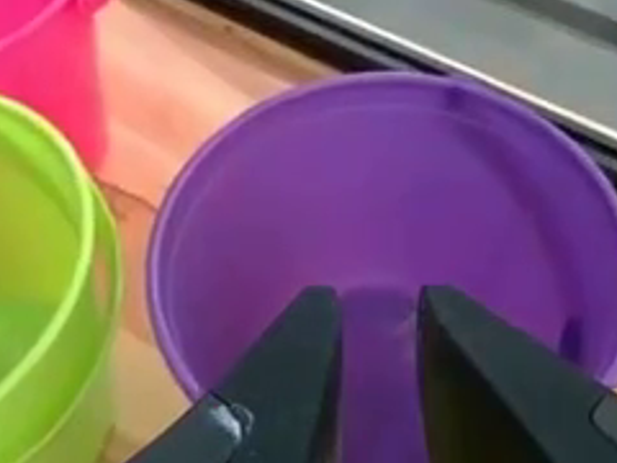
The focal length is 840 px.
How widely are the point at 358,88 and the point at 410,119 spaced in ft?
0.075

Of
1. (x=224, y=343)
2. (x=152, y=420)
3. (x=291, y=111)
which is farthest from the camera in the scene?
(x=152, y=420)

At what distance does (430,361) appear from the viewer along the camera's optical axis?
9.9 centimetres

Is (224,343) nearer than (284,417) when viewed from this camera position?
No

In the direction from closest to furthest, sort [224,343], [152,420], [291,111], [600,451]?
[600,451]
[291,111]
[224,343]
[152,420]

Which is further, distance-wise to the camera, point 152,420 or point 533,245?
point 152,420

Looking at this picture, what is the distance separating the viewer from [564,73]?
1635mm

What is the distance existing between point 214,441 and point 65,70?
0.309 metres

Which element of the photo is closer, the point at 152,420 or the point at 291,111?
the point at 291,111

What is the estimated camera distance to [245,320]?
33.9 centimetres

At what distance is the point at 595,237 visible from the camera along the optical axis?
0.888ft

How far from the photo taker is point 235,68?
0.462 metres

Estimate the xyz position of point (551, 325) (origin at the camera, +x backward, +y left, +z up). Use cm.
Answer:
(-30.4, -8.8, -3.4)

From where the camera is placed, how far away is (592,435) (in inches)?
2.67

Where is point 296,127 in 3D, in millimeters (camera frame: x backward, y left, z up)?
(-298, 4, 37)

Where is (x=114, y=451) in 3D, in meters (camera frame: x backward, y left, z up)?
(-0.339, 0.077, -0.087)

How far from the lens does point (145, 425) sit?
0.345 metres

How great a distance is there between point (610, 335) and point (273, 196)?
5.07 inches

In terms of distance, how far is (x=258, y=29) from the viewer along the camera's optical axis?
477mm

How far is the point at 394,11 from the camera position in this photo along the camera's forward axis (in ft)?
5.796

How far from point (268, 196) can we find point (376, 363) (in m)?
0.091

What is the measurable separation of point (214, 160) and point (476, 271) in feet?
0.398

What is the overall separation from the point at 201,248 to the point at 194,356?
4.1cm
